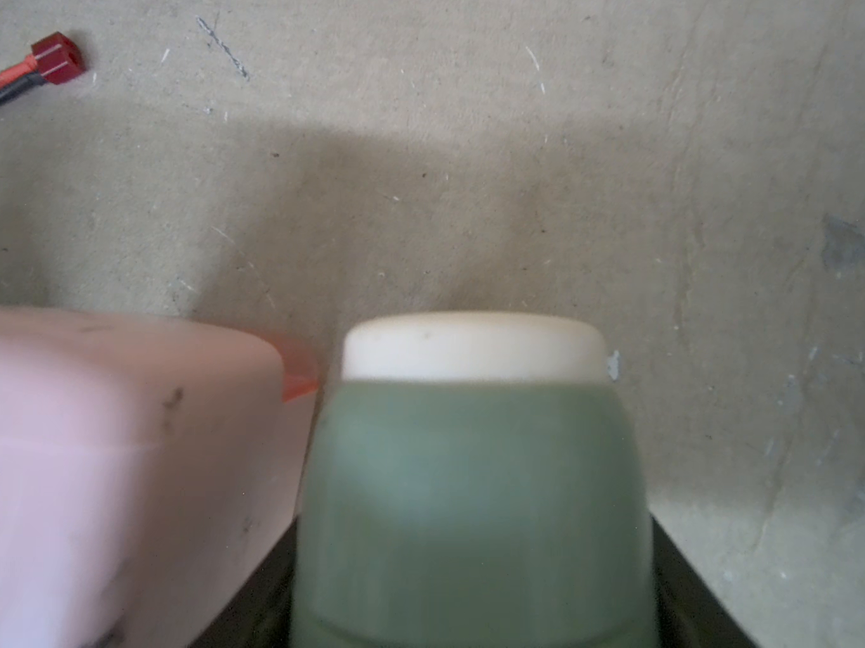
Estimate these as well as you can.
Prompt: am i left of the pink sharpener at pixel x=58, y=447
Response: no

